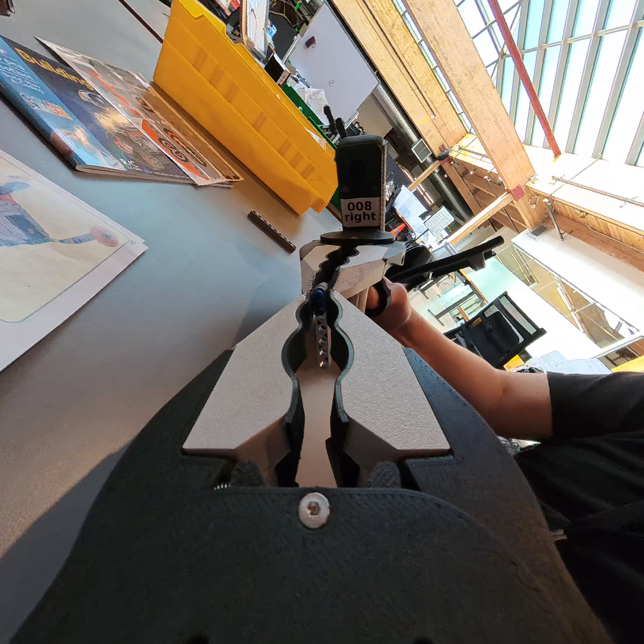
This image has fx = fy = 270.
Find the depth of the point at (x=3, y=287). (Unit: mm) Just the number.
111
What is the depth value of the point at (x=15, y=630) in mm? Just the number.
72
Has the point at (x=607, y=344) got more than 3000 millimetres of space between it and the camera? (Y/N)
Y
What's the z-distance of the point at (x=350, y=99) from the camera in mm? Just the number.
3165
